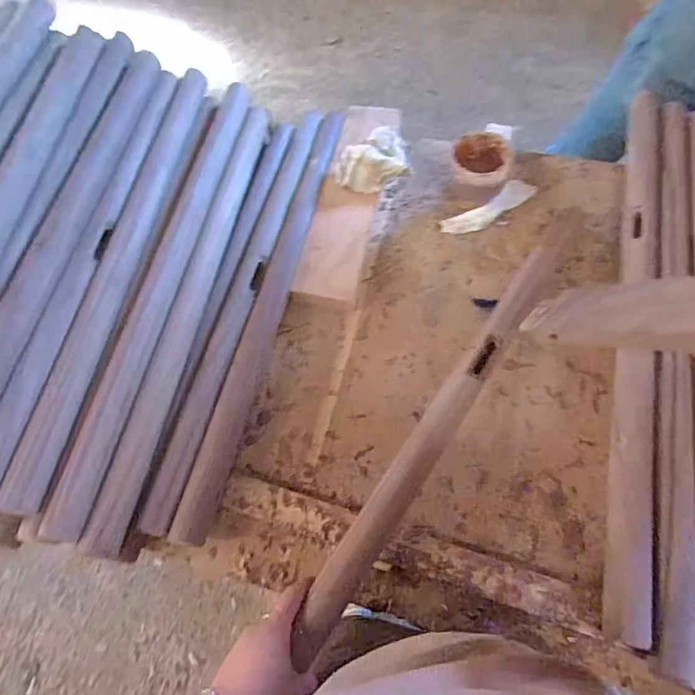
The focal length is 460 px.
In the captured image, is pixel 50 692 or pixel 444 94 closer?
pixel 50 692

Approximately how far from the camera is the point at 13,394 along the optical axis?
49.9cm

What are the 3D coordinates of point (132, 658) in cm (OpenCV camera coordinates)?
(-53.3, 77.0, 112.8)

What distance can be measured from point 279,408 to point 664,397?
1.506 ft

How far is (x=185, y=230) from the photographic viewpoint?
63.9 centimetres

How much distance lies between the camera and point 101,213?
60.1cm

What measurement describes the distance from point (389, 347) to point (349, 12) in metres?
2.301

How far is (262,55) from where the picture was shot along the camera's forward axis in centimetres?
209.8

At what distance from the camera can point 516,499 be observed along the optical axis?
53.1 cm

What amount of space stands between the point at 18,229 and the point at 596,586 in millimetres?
767

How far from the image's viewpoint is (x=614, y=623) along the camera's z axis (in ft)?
1.411

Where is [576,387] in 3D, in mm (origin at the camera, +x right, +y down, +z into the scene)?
(295, 51, 585)

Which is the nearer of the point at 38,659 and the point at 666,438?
the point at 666,438

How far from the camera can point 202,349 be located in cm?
59.5

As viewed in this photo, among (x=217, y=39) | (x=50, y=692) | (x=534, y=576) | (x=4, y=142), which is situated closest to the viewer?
(x=534, y=576)

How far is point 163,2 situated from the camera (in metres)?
2.210

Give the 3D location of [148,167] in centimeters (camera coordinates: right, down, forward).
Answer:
(-28.6, -25.9, 65.6)

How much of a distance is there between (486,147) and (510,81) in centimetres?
155.5

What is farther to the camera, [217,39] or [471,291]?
[217,39]

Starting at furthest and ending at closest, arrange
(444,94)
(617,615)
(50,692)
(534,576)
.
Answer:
(444,94) > (50,692) > (534,576) > (617,615)

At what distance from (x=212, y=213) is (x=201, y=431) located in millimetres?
320

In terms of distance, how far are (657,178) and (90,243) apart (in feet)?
2.589

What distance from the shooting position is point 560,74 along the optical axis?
6.253ft
